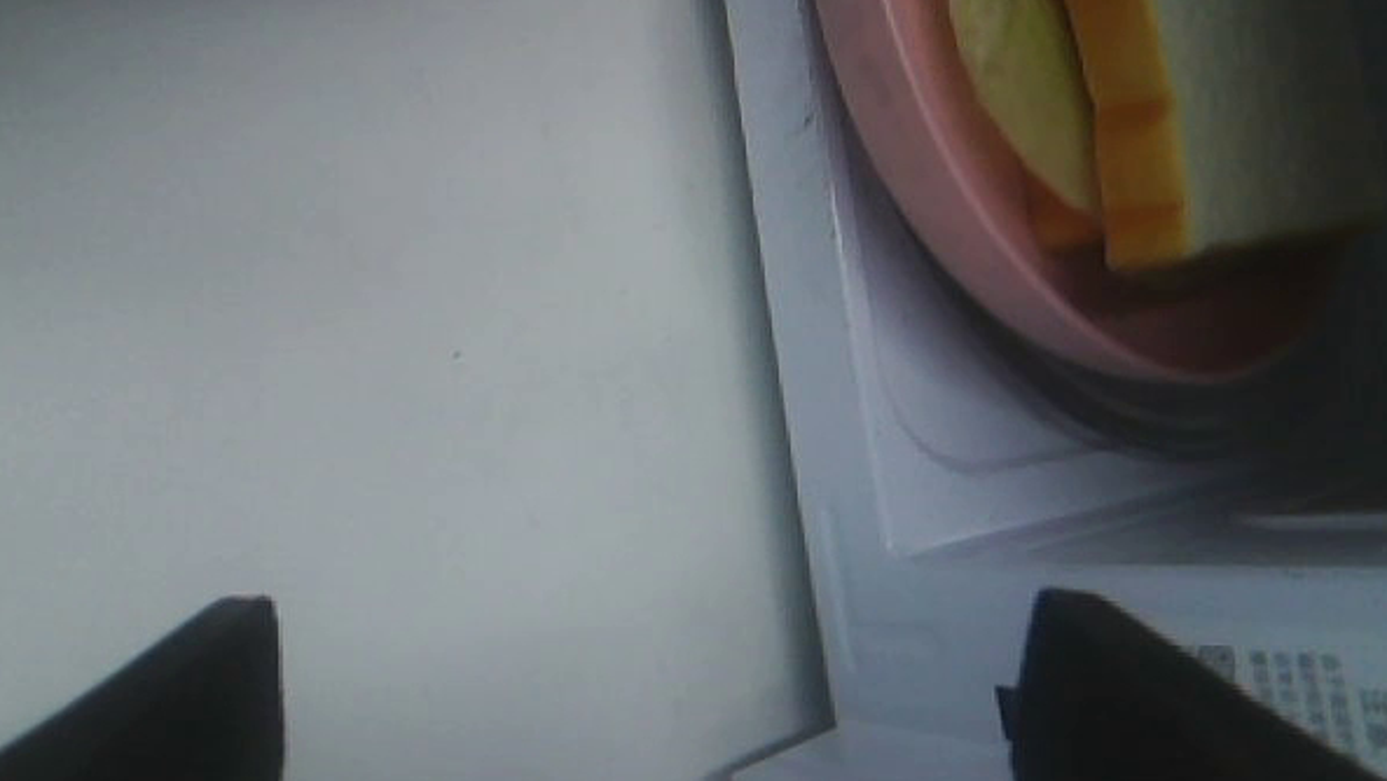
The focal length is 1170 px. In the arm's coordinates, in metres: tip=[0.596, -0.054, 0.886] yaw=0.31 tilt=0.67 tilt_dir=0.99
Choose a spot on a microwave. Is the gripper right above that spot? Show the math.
Microwave: at (976, 473)
Spot straight below the gripper: (265, 547)
Error right in the picture ≈ 0.159 m
Error up in the picture ≈ 0.015 m
Picture right, in the arm's axes = (cos(yaw), sin(yaw)) = (cos(0.31), sin(0.31)) = (0.952, 0.305)
Picture up, in the arm's axes = (-sin(yaw), cos(yaw)) = (-0.305, 0.952)
Move = error right × picture right + error up × picture up = 0.159 × (0.952, 0.305) + 0.015 × (-0.305, 0.952) = (0.147, 0.063) m
Goal = tip + move = (0.596, -0.054) + (0.147, 0.063) = (0.743, 0.009) m
Length of the move = √(0.147² + 0.063²) = 0.160 m
Lined up (within 0.02 m)? 0.160 ≥ 0.02, so no
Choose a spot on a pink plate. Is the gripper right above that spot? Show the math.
Pink plate: at (950, 174)
Spot straight below the gripper: (265, 547)
Error right in the picture ≈ 0.115 m
Error up in the picture ≈ 0.079 m
Picture right, in the arm's axes = (cos(yaw), sin(yaw)) = (cos(0.31), sin(0.31)) = (0.952, 0.305)
Picture up, in the arm's axes = (-sin(yaw), cos(yaw)) = (-0.305, 0.952)
Move = error right × picture right + error up × picture up = 0.115 × (0.952, 0.305) + 0.079 × (-0.305, 0.952) = (0.085, 0.110) m
Goal = tip + move = (0.596, -0.054) + (0.085, 0.110) = (0.681, 0.056) m
Length of the move = √(0.085² + 0.110²) = 0.139 m
Lined up (within 0.02 m)? 0.139 ≥ 0.02, so no
